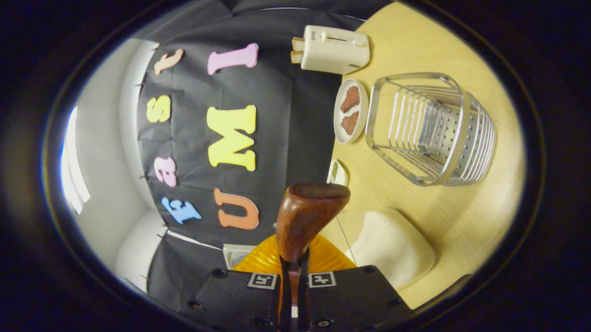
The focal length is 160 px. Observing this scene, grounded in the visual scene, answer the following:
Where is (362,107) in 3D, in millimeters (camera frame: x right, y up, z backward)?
(152, 151, -303)

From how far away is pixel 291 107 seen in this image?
64.1 centimetres

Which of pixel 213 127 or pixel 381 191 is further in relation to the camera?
pixel 213 127

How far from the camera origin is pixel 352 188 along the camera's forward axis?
429mm

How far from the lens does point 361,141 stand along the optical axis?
37.7cm

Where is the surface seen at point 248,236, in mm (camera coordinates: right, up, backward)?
(-318, -537, -909)

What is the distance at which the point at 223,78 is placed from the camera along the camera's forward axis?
58.2cm

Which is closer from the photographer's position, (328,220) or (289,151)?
(328,220)

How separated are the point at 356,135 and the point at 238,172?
666 mm

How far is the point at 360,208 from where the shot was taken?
0.365 m

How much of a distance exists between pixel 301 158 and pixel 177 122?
0.770 meters

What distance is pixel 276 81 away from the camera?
0.591 metres

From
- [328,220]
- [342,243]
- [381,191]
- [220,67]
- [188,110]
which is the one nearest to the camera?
[328,220]

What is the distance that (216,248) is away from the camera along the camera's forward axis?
0.931 m

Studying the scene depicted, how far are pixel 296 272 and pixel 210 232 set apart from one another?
1.131 metres

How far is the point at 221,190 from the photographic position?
33.63 inches

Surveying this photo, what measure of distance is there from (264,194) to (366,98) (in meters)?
0.729

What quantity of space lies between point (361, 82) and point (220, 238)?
1.259 metres

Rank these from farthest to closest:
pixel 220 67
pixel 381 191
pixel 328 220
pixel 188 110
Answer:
pixel 188 110
pixel 220 67
pixel 381 191
pixel 328 220

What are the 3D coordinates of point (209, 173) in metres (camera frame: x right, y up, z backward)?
(-0.517, -0.051, -0.829)

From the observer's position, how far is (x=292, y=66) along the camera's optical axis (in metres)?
0.559

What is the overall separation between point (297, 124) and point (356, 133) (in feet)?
1.208

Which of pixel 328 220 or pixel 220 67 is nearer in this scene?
pixel 328 220
